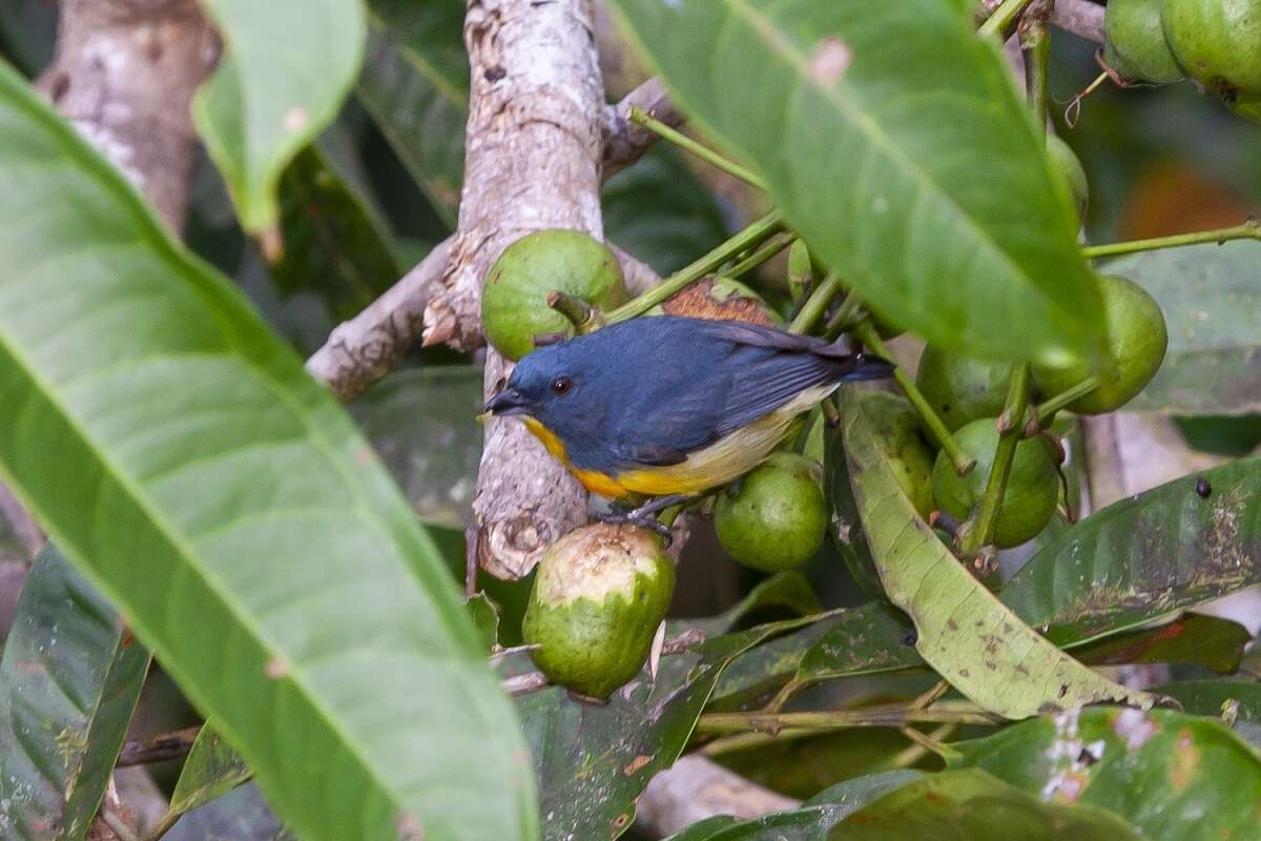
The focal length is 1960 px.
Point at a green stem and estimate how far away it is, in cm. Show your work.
Pixel: (845, 719)
Opposite edges: (696, 724), (996, 716)
Apparent size = √((996 - 696)² + (724 - 716)²) = 300 px
Physical size ≈ 6.6 cm
Distance = focal length · physical size / apparent size = 1960 · 6.6 / 300 = 43.1 cm
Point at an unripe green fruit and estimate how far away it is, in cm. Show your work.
Pixel: (598, 607)
Opposite edges: (565, 686), (632, 526)
Apparent size = √((632 - 565)² + (686 - 526)²) = 173 px
Physical size ≈ 3.3 cm
Distance = focal length · physical size / apparent size = 1960 · 3.3 / 173 = 37.4 cm
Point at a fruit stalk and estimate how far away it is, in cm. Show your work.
Pixel: (998, 468)
Opposite edges: (969, 556), (1027, 365)
Apparent size = √((1027 - 969)² + (556 - 365)²) = 200 px
Physical size ≈ 4.0 cm
Distance = focal length · physical size / apparent size = 1960 · 4.0 / 200 = 39.2 cm
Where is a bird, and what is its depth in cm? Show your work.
Pixel: (674, 403)
Opposite edges: (484, 410), (889, 372)
Apparent size = √((889 - 484)² + (410 - 372)²) = 407 px
Physical size ≈ 10.1 cm
Distance = focal length · physical size / apparent size = 1960 · 10.1 / 407 = 48.6 cm
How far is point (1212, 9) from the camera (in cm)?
36.9
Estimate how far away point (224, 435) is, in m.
0.27
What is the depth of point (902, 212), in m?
0.27
